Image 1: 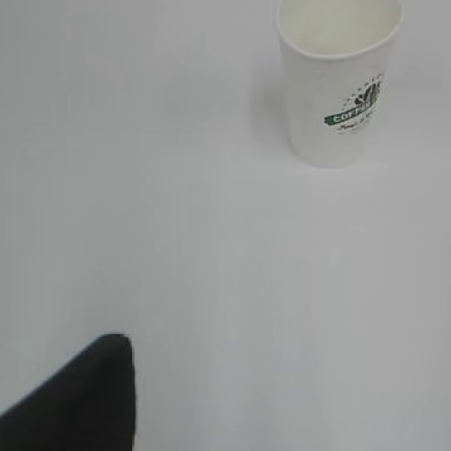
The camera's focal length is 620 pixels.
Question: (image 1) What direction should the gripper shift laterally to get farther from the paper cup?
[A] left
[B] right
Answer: A

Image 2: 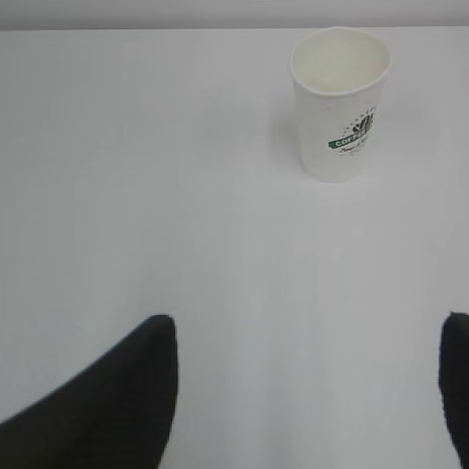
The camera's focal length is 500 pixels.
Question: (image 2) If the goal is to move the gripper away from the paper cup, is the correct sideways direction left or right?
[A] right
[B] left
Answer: B

